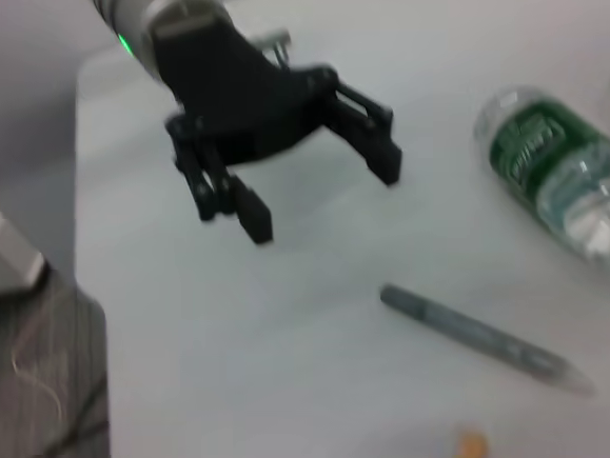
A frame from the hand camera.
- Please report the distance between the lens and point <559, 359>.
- 32.6 centimetres.
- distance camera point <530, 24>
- Roughly 56.6 centimetres.
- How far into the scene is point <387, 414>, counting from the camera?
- 34.5 centimetres or so.
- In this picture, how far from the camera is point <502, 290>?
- The camera is 37.9 centimetres from point <502, 290>.
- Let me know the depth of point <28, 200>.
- Point <28, 200> sits about 91.0 centimetres away.
